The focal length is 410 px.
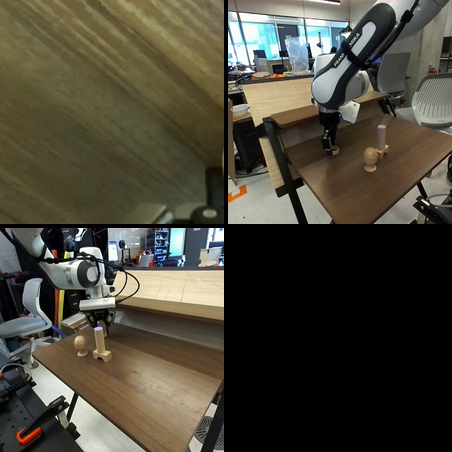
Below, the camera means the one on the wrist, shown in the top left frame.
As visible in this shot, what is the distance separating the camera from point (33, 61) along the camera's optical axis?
180mm

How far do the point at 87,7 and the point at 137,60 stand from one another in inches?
1.06

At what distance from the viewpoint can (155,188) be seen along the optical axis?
0.185m

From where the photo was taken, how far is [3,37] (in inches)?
7.07

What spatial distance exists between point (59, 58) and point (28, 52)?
0.013 meters

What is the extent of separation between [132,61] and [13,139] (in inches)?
2.54

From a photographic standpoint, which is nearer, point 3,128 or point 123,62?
point 123,62

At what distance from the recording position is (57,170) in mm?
193

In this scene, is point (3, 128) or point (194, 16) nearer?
point (194, 16)

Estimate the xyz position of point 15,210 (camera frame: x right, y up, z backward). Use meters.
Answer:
(-0.044, -0.047, -0.205)

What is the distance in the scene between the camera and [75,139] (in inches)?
7.33

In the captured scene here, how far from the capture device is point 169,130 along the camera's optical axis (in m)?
0.175

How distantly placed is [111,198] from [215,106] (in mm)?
65

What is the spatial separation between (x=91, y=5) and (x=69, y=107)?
43 mm

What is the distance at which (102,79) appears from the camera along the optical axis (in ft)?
0.574

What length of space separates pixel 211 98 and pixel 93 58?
0.050 metres

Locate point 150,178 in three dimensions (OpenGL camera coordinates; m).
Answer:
(0.017, -0.030, -0.184)

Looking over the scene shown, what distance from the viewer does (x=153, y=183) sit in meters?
0.184

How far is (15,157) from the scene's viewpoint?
7.72 inches

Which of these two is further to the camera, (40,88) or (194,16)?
(40,88)

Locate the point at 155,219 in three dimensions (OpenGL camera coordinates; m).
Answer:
(0.012, -0.032, -0.119)
